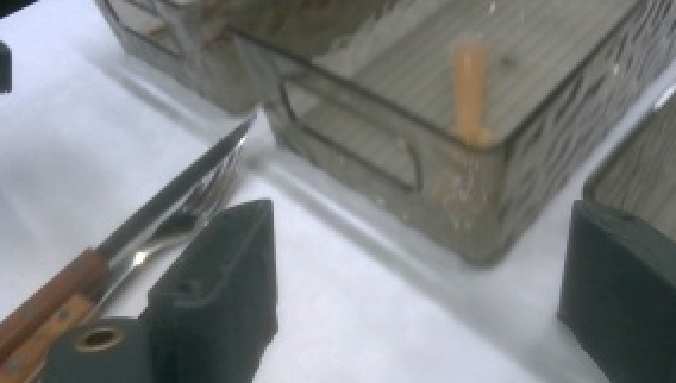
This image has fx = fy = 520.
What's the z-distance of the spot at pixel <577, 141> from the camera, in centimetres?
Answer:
22.2 centimetres
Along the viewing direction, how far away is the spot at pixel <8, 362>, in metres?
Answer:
0.229 metres
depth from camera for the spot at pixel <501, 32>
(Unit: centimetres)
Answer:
33.0 centimetres
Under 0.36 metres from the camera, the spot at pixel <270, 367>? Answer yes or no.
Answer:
Yes
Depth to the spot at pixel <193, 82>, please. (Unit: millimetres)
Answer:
334 millimetres
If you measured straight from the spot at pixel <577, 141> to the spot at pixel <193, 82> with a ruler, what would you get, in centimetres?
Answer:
23.0 centimetres
